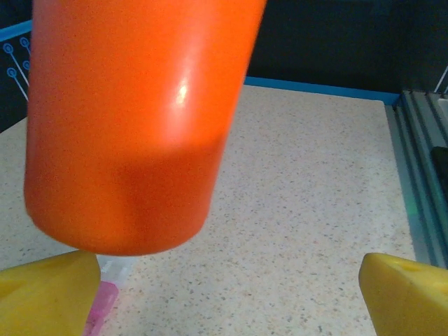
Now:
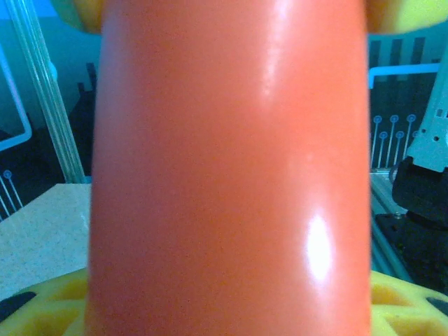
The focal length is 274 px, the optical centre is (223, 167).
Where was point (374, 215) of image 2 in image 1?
[431, 148]
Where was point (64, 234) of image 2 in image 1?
hidden
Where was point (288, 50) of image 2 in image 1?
out of view
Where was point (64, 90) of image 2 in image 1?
out of view
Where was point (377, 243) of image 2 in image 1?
[425, 176]
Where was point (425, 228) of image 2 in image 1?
out of view
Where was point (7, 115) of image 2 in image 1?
out of view
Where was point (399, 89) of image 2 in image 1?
out of view
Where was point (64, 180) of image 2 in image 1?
hidden
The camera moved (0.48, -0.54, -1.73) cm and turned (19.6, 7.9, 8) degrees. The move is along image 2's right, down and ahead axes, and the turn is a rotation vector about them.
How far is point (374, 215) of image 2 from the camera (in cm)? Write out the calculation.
Same point in image 1: (431, 148)
Lens distortion: small
With the camera's turn undone = (431, 148) rotated by (-19.6, -7.9, -8) degrees = (382, 216)
Shift in x = 382 - 374 = 8 px, too small to triangulate
Depth by eye ≈ 49.3 cm
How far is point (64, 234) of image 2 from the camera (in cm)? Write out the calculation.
Same point in image 1: hidden, so can't triangulate
Depth by eye ≈ 51.9 cm
